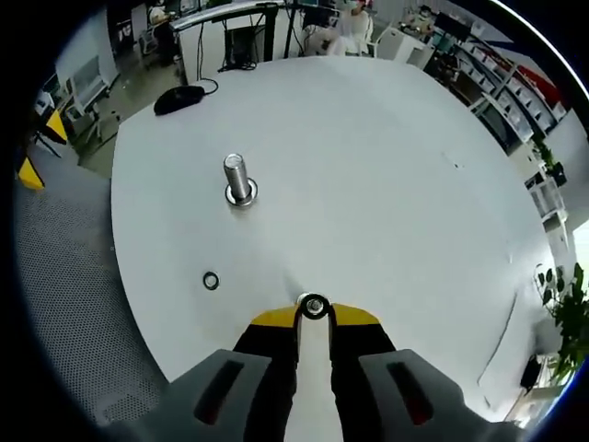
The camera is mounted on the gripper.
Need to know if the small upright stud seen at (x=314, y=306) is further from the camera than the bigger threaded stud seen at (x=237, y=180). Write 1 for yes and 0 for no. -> 0
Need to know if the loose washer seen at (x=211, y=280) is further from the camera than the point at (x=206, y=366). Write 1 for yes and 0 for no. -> 1
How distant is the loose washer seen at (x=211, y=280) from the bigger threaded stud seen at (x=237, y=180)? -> 10.7 centimeters
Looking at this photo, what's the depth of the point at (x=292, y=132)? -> 27.6 centimeters
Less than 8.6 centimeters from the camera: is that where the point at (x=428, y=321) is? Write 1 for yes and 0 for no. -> 0
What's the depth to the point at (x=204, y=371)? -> 4.4 centimeters
